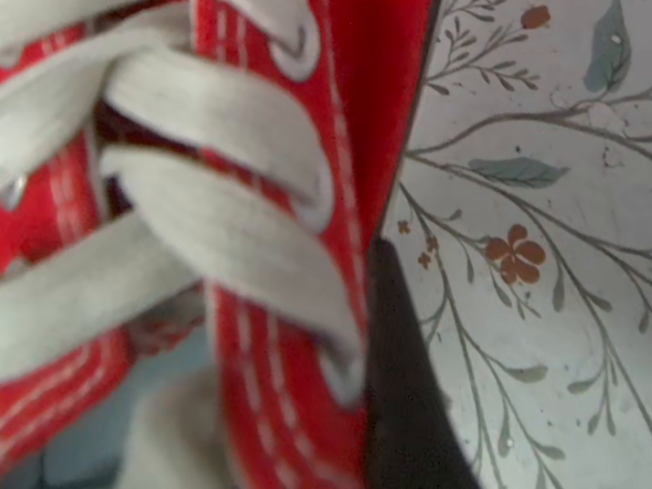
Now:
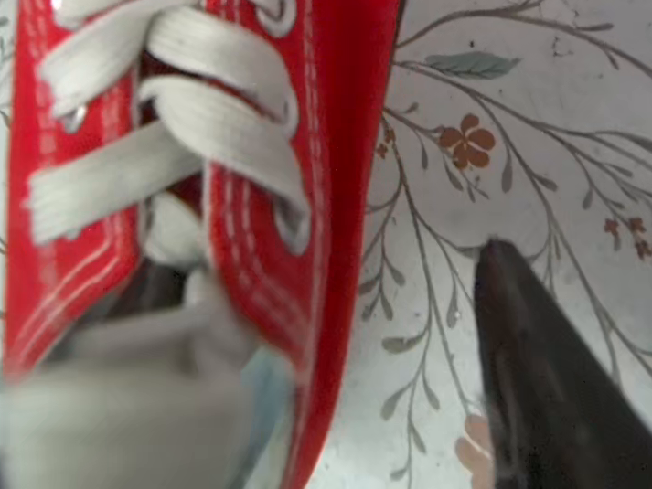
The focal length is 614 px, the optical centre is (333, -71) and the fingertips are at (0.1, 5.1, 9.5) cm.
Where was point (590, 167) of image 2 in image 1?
[645, 287]
